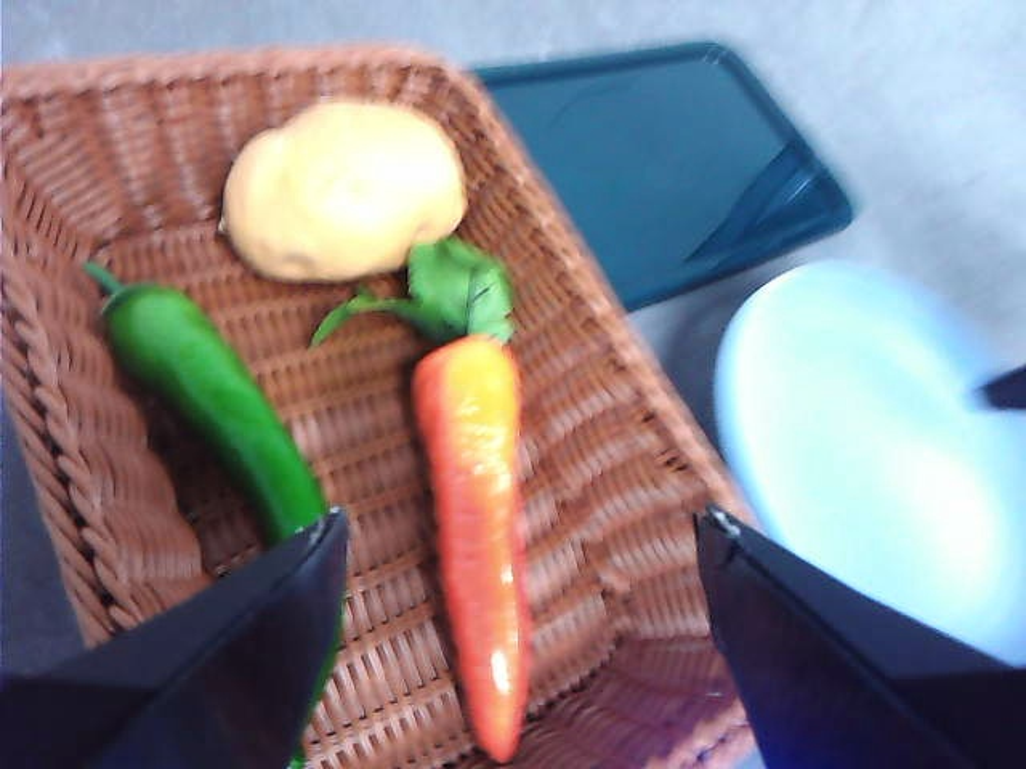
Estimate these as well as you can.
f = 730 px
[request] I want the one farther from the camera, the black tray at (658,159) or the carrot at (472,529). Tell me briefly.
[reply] That's the black tray.
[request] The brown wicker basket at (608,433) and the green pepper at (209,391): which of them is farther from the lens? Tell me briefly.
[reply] The brown wicker basket is farther.
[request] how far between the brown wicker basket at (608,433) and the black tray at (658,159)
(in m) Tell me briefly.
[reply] That's roughly 0.224m.
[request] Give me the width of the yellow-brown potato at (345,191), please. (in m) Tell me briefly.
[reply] 0.092m wide.
